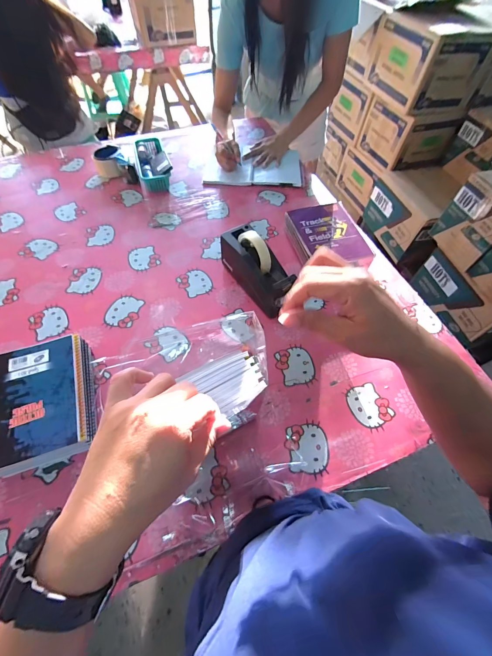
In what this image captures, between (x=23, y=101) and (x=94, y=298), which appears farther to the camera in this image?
(x=23, y=101)

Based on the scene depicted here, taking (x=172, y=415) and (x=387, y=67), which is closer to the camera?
(x=172, y=415)

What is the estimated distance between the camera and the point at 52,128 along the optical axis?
1308 millimetres

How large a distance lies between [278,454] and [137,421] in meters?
0.356

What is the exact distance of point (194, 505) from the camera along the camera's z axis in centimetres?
44.6

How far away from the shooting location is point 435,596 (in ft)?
0.567

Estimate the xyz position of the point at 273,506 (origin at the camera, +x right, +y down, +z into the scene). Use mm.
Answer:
(38, 251, 404)

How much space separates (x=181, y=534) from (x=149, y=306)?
1.402 feet

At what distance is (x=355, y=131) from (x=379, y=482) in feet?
6.510

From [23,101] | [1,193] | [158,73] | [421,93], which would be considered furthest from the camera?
[158,73]

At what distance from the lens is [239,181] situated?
0.885m

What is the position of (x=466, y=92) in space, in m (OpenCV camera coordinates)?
(1.100, -1.176, 1.433)

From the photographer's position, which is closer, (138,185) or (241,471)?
(241,471)

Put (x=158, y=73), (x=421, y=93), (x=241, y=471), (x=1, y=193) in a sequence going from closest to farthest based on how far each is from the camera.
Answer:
(x=241, y=471)
(x=1, y=193)
(x=421, y=93)
(x=158, y=73)

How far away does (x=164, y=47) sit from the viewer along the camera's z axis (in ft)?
4.909

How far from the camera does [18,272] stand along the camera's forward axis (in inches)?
26.74

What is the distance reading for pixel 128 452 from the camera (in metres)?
0.183

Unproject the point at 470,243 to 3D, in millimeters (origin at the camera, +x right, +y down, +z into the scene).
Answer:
(932, -352, 1188)

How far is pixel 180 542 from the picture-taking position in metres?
0.426

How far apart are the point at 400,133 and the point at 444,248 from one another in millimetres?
702

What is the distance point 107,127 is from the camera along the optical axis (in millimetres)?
1969

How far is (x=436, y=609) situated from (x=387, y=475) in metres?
1.286

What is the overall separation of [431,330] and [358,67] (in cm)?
181.9
